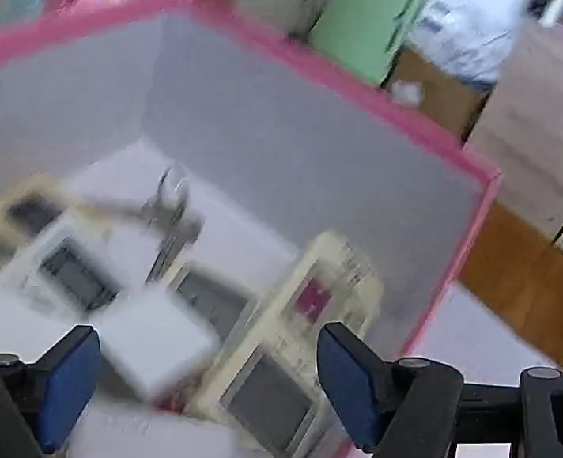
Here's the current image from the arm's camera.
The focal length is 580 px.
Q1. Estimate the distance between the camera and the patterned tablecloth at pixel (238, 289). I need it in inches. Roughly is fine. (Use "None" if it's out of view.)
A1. None

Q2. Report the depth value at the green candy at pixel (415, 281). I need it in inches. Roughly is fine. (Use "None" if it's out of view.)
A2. None

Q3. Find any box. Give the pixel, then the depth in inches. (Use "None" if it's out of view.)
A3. (453, 164), 11 in

